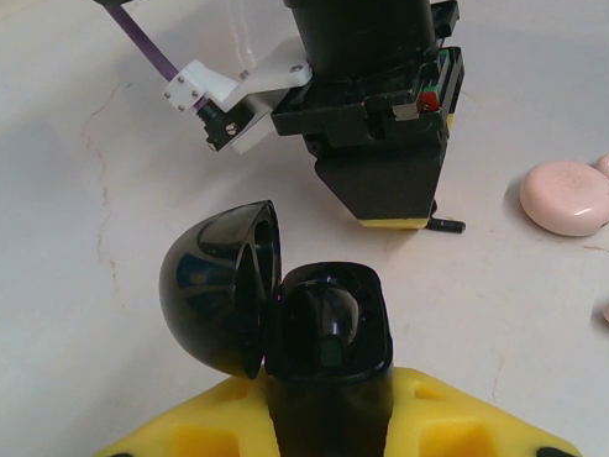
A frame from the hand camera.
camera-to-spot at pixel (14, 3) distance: 558 mm
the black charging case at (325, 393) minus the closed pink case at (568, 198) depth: -174 mm
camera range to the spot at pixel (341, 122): 190 mm
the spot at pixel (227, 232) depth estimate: 88 mm
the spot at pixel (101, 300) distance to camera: 255 mm
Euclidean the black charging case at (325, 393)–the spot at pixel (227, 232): 33 mm
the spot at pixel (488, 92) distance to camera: 353 mm
